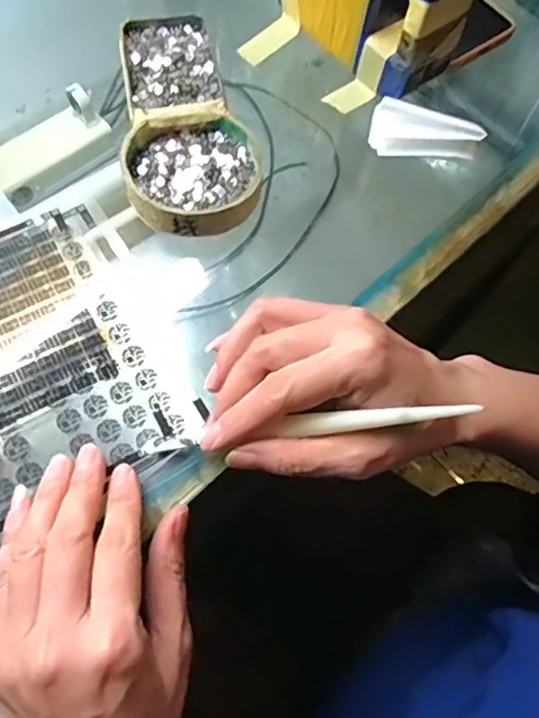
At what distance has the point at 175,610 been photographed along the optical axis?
0.836 feet

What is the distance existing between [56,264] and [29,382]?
6.9 centimetres

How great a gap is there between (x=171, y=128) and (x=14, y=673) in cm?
29.4

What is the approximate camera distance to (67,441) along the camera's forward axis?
28.5 centimetres

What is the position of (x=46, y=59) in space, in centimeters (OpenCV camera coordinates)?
(-24.5, -33.0, 62.3)

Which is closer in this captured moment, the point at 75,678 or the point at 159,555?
the point at 75,678

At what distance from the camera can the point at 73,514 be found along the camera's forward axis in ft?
0.814

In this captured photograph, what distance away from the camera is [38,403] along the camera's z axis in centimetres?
28.9

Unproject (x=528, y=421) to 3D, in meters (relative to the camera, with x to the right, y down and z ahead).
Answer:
(0.128, 0.031, 0.287)

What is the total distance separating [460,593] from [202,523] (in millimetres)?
218

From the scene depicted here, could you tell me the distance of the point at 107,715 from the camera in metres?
0.216

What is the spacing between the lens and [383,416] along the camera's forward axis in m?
0.253

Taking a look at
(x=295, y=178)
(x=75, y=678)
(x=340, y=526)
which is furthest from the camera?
(x=295, y=178)

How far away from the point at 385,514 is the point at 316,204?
0.990 ft

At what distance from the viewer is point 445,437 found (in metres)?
0.276

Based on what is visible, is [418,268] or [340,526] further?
[340,526]

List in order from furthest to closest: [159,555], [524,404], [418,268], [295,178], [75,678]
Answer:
[295,178] > [418,268] > [524,404] > [159,555] > [75,678]

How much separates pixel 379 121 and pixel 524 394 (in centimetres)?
19.5

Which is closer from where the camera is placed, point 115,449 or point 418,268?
point 115,449

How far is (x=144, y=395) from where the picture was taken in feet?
0.975

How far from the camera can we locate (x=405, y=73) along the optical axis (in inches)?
14.30

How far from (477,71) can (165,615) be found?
23.87 inches

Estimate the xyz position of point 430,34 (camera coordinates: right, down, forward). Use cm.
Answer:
(9.7, -19.6, 34.4)
